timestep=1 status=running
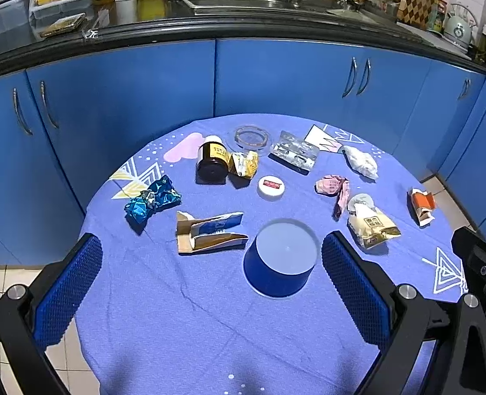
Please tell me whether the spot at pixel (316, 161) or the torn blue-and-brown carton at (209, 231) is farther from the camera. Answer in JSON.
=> {"estimate": "spot at pixel (316, 161)"}
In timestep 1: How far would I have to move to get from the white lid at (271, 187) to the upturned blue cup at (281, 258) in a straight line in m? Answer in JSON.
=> {"estimate_m": 0.137}
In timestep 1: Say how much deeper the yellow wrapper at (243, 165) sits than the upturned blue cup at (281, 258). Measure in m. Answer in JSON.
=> {"estimate_m": 0.101}
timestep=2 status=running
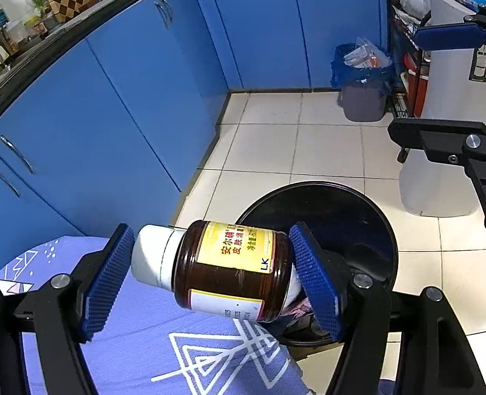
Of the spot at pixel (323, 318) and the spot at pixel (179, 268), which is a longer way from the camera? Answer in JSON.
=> {"estimate": "spot at pixel (179, 268)"}
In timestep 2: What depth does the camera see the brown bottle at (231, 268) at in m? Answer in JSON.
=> {"estimate_m": 0.101}
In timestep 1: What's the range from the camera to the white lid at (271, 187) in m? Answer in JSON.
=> {"estimate_m": 0.380}
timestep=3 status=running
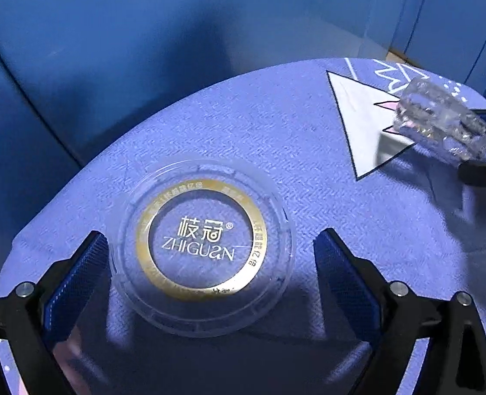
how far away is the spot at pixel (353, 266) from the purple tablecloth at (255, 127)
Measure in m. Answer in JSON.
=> {"estimate_m": 0.097}
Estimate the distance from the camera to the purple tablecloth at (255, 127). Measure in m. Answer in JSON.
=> {"estimate_m": 0.152}
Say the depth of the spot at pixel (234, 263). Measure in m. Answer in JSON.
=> {"estimate_m": 0.115}
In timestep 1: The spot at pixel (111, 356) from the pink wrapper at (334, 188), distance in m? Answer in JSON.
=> {"estimate_m": 0.367}
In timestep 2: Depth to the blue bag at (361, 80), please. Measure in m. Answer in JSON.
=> {"estimate_m": 0.927}
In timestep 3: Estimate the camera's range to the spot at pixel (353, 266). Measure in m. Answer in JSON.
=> {"estimate_m": 0.088}
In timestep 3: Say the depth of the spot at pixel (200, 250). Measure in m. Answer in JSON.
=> {"estimate_m": 0.117}
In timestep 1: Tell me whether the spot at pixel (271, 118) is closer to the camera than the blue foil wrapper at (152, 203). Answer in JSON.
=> {"estimate": false}
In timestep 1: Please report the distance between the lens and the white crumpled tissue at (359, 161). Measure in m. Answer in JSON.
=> {"estimate_m": 0.429}
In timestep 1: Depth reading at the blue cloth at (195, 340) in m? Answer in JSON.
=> {"estimate_m": 0.245}
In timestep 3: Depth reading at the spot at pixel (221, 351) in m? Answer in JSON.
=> {"estimate_m": 0.100}
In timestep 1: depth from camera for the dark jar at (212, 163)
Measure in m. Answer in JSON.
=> {"estimate_m": 0.357}
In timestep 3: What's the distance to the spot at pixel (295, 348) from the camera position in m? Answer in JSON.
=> {"estimate_m": 0.101}
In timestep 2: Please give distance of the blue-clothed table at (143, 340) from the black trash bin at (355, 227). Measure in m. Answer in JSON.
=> {"estimate_m": 0.333}
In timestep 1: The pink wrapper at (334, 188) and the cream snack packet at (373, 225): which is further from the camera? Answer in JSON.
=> {"estimate": "pink wrapper"}
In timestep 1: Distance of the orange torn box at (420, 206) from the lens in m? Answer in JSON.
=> {"estimate_m": 0.367}
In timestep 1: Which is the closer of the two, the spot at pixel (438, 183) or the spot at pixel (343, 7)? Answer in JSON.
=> {"estimate": "spot at pixel (343, 7)"}
